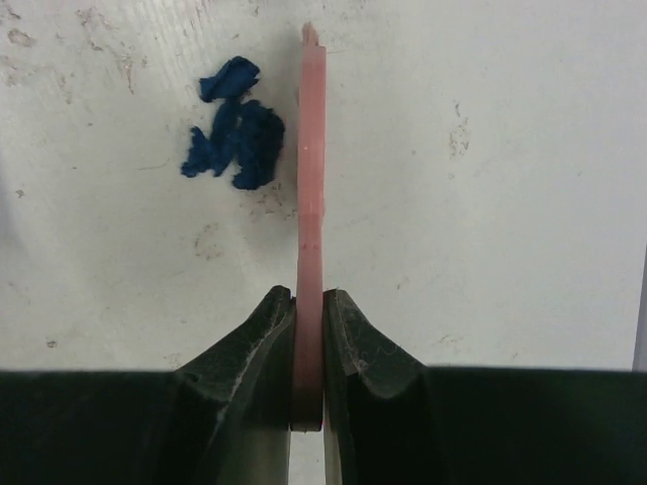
Input: How far off is the dark navy paper scrap @ (234,136) from whoever took this picture? Reply in plain English.
Output: Close to 256 mm.
Input: What is the distance between the camera and the thin pink brush @ (310,172)? Reply in plain English.
Output: About 151 mm from the camera.
Input: Could you estimate how far point (322,319) is from the camera? Reply in plain English.
Output: Maybe 120 mm.
Input: How far away from the viewer does point (94,285) sit? Reply in plain English.
Output: 258 mm from the camera.
Input: Of the two, point (351,84) and point (429,403), which one is farther back? Reply in plain English.
Output: Point (351,84) is further.
